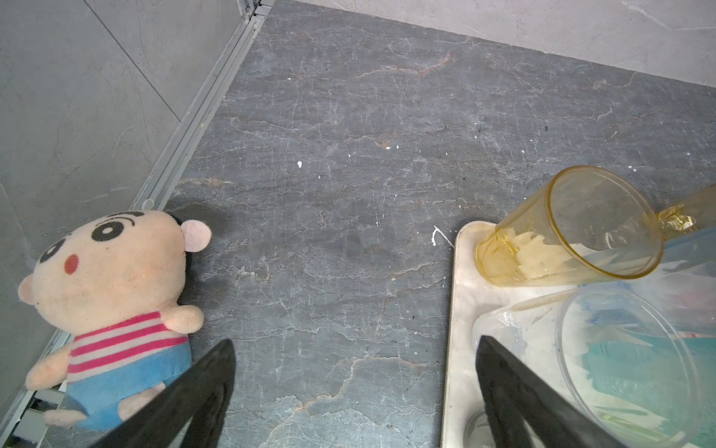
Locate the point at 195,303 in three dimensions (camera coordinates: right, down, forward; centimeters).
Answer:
(-18.0, 9.2, 27.8)

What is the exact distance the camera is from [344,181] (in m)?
0.34

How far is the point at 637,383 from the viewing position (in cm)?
15.8

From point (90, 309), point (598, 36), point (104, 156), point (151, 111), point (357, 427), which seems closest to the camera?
point (90, 309)

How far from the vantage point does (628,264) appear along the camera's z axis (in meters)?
0.18

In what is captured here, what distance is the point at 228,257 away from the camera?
11.73 inches

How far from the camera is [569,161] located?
1.220ft

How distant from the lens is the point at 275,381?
25.6cm

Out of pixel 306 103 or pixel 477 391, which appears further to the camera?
pixel 306 103

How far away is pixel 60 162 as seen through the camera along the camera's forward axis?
27.6 centimetres

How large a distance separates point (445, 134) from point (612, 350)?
0.29 meters

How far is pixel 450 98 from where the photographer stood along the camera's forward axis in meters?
0.40

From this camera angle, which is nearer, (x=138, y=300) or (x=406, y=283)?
(x=138, y=300)

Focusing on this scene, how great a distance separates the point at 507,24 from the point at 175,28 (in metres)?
0.55

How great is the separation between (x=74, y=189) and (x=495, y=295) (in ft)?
1.68

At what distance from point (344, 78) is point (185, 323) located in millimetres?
374

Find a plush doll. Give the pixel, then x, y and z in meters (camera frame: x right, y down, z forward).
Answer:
(112, 295), at (-0.199, 0.061, 0.203)

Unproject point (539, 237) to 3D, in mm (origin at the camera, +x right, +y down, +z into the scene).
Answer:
(141, 16, 193)
